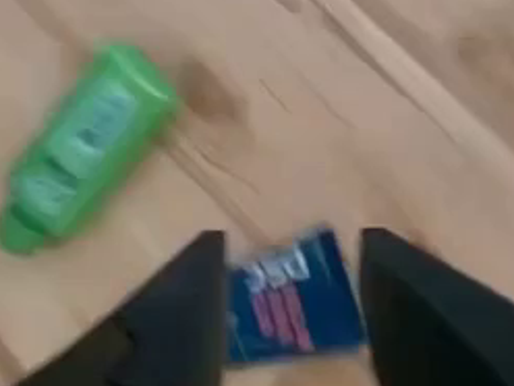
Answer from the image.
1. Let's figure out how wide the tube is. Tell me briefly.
39 millimeters, roughly.
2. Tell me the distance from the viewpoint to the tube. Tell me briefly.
266 millimeters.
